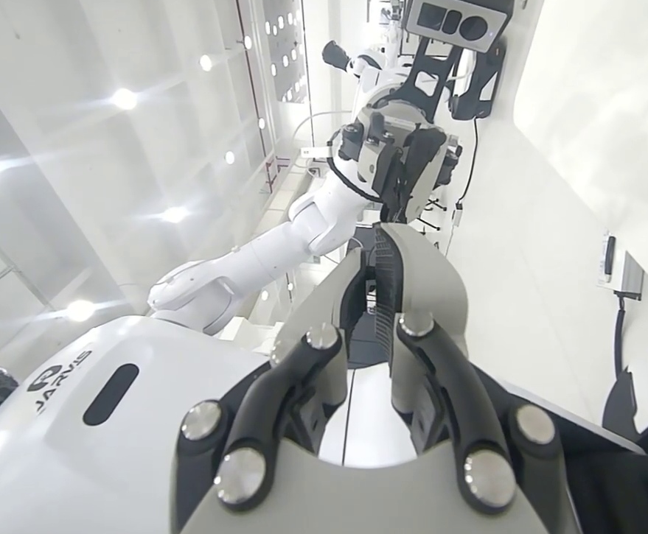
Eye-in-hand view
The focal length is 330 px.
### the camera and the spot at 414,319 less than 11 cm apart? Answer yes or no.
yes

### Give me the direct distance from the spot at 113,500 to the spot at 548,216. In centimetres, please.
roughly 193.7 cm

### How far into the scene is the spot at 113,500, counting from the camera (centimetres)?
roughly 36.1 cm

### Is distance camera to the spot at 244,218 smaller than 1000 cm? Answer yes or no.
yes

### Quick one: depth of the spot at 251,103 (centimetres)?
roughly 681.5 cm

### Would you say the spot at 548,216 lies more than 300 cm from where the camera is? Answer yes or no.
no

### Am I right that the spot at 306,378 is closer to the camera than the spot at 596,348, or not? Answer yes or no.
yes

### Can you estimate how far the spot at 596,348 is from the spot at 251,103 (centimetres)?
roughly 721.1 cm

